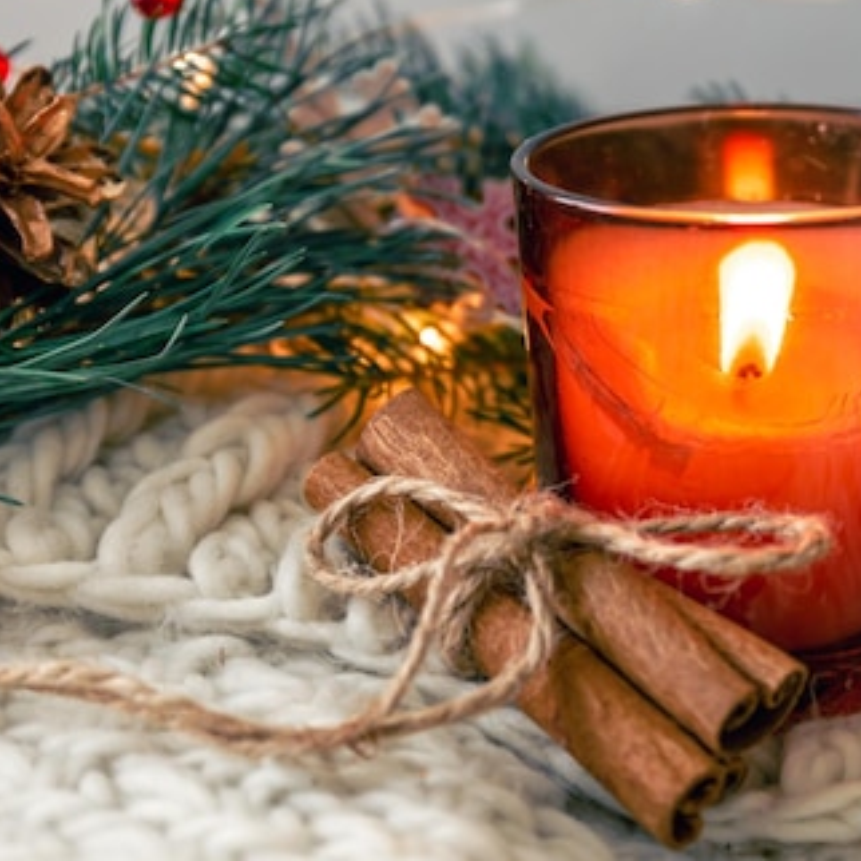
The range from the camera to the glass jar rim is 0.45 m.
Taking depth into account, the cinnamon stick at pixel <613, 600> and the candle flame at pixel <755, 306> are 0.05 m apart.
The direct distance between the glass jar rim at pixel <750, 209> and the amber glass candle holder at pixel <771, 356> works out to 0.05 m.
In this image, the depth of the cinnamon stick at pixel <613, 600> is roughly 0.39 m.
